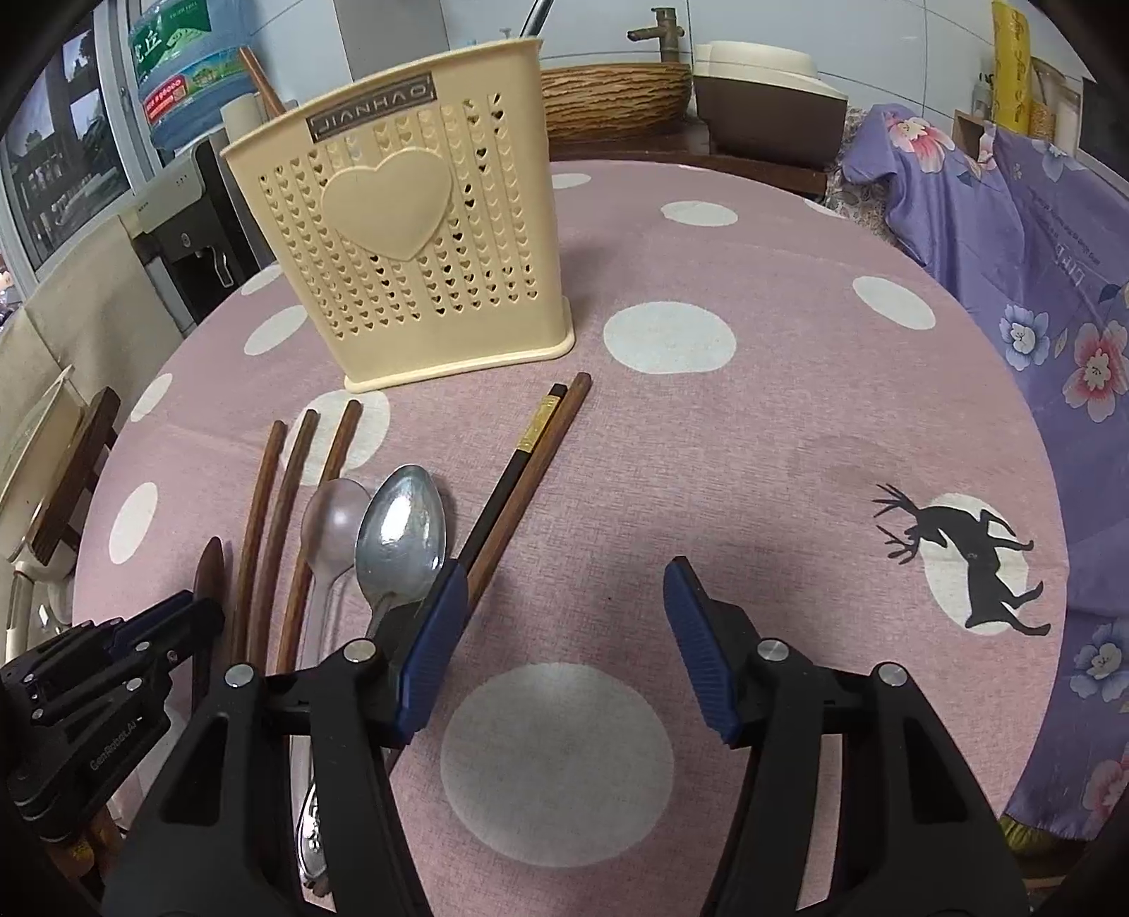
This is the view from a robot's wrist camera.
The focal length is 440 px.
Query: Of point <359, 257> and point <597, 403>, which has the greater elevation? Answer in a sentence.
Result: Of point <359, 257> and point <597, 403>, point <359, 257> is higher.
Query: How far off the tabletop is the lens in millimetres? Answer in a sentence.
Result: The lens's height over the tabletop is 140 mm.
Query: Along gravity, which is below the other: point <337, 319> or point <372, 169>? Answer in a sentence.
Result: Of point <337, 319> and point <372, 169>, point <337, 319> is lower.
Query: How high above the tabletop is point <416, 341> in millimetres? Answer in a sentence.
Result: Point <416, 341> is 24 mm above the tabletop.
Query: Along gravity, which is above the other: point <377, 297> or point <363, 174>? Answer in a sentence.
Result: The one that's higher is point <363, 174>.
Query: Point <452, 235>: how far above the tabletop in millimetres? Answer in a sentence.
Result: Relative to the tabletop, the height of point <452, 235> is 76 mm.
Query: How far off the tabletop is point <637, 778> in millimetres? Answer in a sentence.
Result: Point <637, 778> is 0 mm above the tabletop.
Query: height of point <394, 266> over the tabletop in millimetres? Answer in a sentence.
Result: Point <394, 266> is 68 mm above the tabletop.
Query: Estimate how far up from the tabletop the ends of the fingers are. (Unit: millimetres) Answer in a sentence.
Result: The fingertips are 17 mm off the tabletop.
